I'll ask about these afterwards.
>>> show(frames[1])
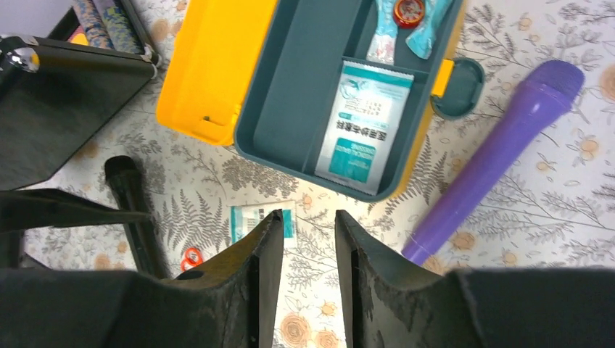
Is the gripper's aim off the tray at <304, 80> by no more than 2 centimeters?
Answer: no
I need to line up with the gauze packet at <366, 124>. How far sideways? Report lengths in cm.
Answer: 4.8 right
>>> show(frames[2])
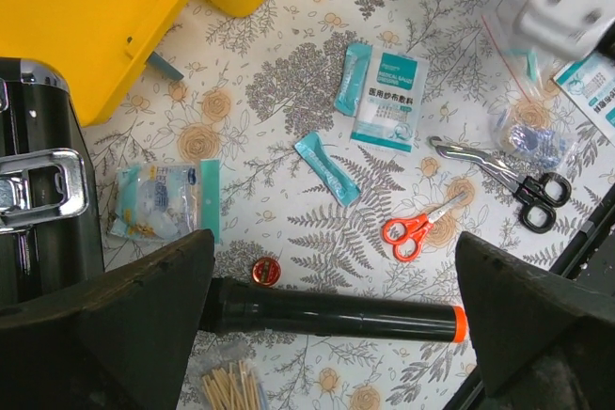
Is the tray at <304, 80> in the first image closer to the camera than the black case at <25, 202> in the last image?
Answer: no
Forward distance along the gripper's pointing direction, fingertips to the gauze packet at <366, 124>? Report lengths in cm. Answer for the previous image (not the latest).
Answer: 12.3
